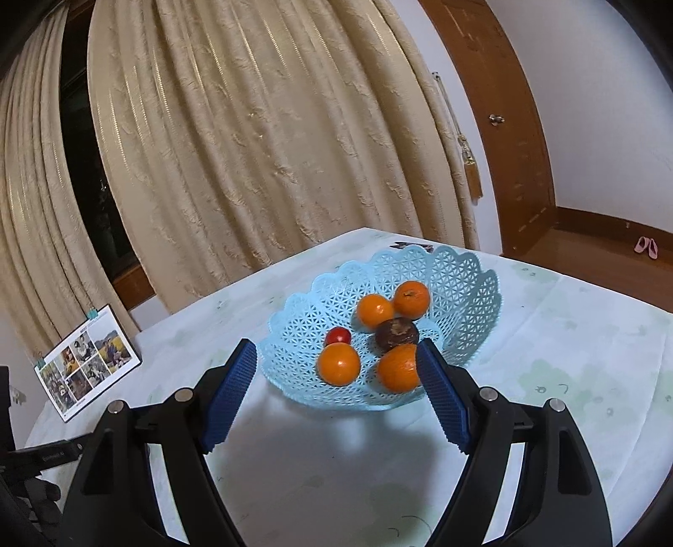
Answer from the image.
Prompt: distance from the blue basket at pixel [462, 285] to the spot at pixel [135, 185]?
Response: 84.9 cm

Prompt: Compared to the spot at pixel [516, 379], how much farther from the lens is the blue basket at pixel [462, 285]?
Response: 8.4 cm

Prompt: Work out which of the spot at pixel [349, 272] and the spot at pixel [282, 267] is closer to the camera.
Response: the spot at pixel [349, 272]

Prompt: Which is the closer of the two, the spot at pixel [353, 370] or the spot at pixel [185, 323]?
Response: the spot at pixel [353, 370]

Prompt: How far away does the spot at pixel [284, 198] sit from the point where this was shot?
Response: 72.9 cm

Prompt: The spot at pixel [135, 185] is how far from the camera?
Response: 57.5 cm

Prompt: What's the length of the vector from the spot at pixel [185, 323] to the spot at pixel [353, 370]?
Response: 44.0 cm

